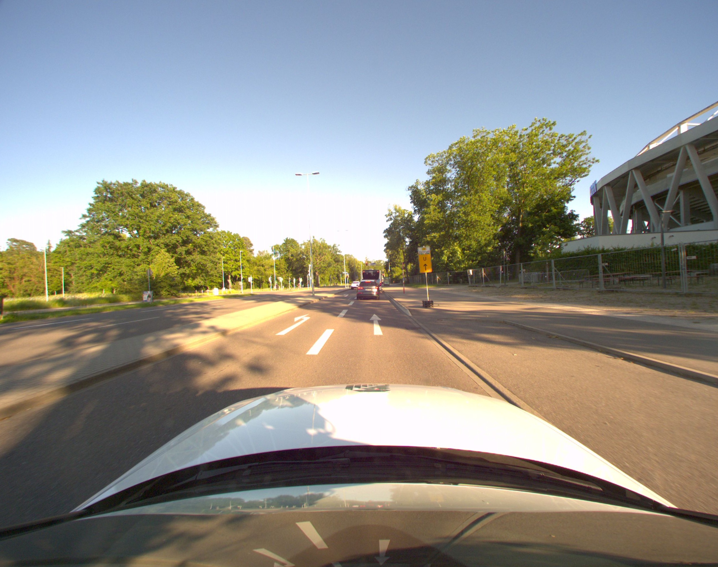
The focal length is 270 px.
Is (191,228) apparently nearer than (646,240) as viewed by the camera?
No

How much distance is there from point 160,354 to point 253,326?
3.75 meters

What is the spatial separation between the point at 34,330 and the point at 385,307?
14.6m

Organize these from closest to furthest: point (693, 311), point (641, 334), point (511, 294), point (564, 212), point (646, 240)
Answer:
point (641, 334) < point (693, 311) < point (511, 294) < point (646, 240) < point (564, 212)

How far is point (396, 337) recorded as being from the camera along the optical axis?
23.8ft

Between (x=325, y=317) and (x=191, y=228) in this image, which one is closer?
(x=325, y=317)

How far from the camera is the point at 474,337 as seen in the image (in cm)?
676

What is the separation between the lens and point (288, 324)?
9709 mm

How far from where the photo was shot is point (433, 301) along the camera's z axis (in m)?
15.7

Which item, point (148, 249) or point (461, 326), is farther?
point (148, 249)

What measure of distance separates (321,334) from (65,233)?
54.1m

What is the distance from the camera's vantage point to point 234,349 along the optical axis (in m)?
6.16

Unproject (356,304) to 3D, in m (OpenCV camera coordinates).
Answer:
(-0.52, 1.47, 17.62)

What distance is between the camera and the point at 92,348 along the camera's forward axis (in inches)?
240

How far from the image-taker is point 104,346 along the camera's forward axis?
629 centimetres

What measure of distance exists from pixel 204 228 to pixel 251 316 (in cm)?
4429

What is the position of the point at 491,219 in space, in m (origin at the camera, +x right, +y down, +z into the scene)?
(18.27, -8.73, 38.37)

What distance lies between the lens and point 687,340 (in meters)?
4.79

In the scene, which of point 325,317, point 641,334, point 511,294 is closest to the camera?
point 641,334

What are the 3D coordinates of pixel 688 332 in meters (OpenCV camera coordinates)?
(6.32, 0.97, 5.24)

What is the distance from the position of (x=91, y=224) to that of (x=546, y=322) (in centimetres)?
6008

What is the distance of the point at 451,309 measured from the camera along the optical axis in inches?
468

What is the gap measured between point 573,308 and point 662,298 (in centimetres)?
348
